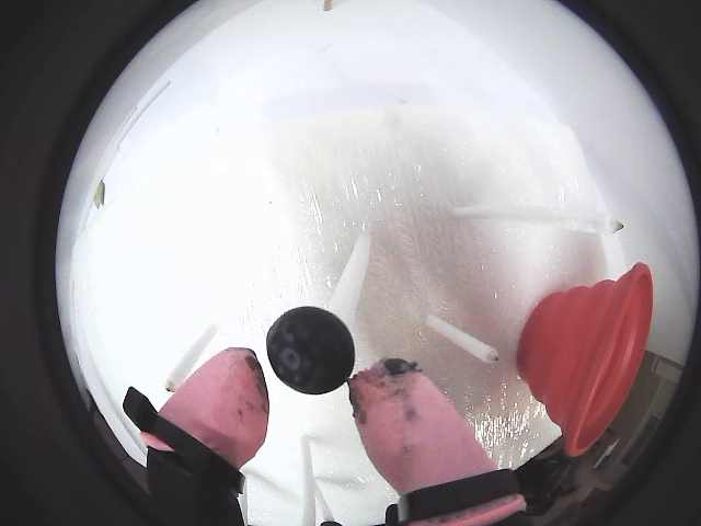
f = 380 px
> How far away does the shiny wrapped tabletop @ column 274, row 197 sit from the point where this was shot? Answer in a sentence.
Along the camera's viewing axis, the shiny wrapped tabletop @ column 274, row 197 is 16.4 centimeters out.
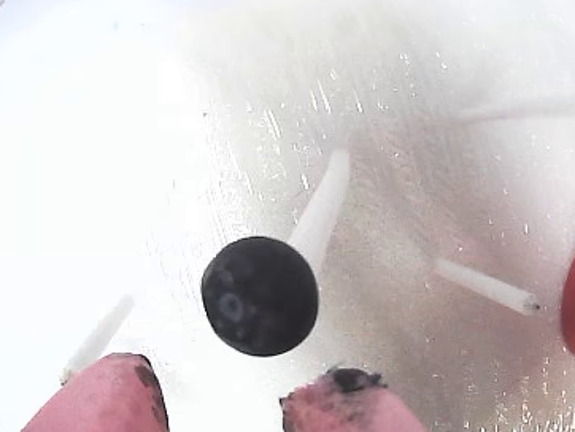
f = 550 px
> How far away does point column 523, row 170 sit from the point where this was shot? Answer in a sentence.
Along the camera's viewing axis, point column 523, row 170 is 16.9 centimeters out.
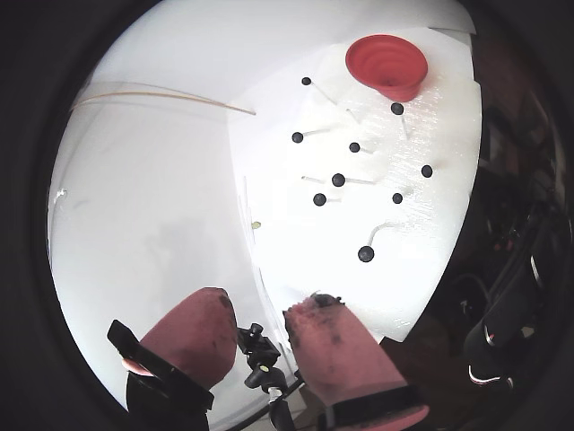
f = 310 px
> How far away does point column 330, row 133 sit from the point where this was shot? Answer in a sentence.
Along the camera's viewing axis, point column 330, row 133 is 18.5 centimeters out.
